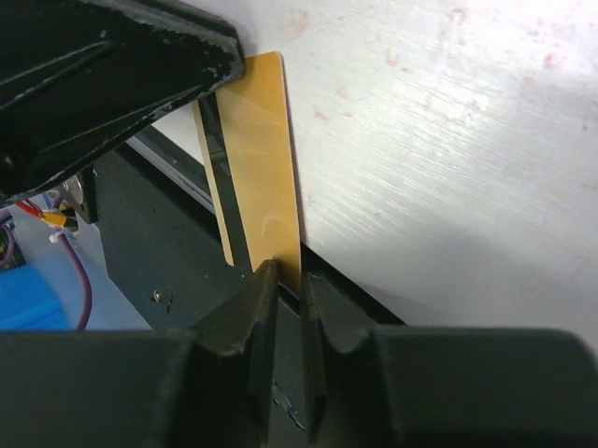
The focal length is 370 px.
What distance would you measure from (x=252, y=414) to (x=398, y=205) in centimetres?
6.4

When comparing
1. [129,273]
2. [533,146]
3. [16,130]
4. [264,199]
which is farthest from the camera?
[129,273]

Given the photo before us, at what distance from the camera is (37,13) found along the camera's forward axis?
8.8cm

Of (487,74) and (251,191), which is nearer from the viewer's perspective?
(487,74)

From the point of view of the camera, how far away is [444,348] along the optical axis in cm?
3.3

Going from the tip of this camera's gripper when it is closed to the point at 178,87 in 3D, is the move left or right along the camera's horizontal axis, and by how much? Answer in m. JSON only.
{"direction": "left", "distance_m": 0.033}

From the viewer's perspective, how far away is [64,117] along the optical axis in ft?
0.348

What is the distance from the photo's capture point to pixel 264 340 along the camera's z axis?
0.086 metres

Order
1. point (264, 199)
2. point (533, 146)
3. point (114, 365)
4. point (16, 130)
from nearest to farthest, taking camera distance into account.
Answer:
1. point (114, 365)
2. point (533, 146)
3. point (16, 130)
4. point (264, 199)

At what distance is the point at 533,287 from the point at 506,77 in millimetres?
47

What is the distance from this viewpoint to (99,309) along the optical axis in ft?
1.259

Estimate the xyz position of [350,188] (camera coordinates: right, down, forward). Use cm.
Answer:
(1.6, -1.0, 11.0)

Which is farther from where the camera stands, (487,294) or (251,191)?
(251,191)

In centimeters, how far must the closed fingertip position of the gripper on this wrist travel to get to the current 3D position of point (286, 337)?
3.1

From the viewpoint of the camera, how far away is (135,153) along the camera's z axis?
0.698 ft

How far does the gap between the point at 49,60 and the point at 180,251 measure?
12.1 cm

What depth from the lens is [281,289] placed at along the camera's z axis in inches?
5.97

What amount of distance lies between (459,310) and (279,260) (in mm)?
68

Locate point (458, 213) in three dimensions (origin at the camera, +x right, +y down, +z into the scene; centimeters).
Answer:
(4.0, -0.2, 9.0)

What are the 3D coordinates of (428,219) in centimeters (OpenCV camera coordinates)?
(3.4, -0.1, 9.6)

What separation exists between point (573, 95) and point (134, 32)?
0.103 metres

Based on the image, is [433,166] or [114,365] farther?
[433,166]

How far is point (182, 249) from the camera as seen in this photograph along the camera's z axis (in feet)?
0.651

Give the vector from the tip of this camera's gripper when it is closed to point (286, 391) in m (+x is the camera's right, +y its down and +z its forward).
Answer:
(-0.002, 0.061, 0.024)

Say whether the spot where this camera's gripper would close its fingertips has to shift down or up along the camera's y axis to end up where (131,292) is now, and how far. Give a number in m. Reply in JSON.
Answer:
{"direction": "down", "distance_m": 0.036}

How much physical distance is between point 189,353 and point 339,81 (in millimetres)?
85

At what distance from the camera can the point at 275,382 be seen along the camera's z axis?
0.177m
